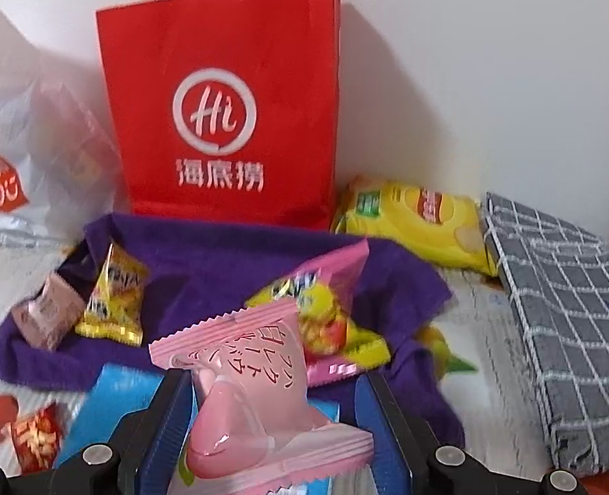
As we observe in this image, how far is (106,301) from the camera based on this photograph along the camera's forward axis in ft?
0.992

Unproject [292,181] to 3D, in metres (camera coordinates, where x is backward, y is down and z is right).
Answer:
(-0.378, -0.063, -0.011)

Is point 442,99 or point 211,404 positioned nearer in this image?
point 211,404

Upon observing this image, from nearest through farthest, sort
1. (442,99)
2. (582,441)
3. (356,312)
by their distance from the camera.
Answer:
(582,441) < (356,312) < (442,99)

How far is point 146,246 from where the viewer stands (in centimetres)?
42.1

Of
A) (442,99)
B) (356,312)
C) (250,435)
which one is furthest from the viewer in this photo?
(442,99)

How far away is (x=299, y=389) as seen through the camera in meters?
0.102

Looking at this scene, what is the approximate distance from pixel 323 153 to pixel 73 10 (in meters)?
0.368

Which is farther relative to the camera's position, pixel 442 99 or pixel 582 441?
pixel 442 99

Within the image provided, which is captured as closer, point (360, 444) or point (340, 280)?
point (360, 444)

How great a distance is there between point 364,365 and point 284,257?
6.63 inches

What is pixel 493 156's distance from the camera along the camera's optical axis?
1.474ft

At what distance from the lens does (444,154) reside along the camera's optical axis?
45.8 cm

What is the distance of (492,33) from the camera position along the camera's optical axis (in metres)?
0.362

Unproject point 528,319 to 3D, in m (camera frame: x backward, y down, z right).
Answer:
(-0.296, 0.057, 0.191)

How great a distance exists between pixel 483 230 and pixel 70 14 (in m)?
0.554

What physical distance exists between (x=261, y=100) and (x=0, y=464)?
0.374m

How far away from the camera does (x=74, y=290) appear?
13.07 inches

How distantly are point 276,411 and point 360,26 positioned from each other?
1.331ft

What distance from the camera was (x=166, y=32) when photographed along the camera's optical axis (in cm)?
30.7

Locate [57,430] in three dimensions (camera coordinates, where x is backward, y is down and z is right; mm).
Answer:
(-220, 127, -173)

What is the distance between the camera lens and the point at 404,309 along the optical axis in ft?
1.048

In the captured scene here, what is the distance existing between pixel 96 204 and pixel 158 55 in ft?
0.642
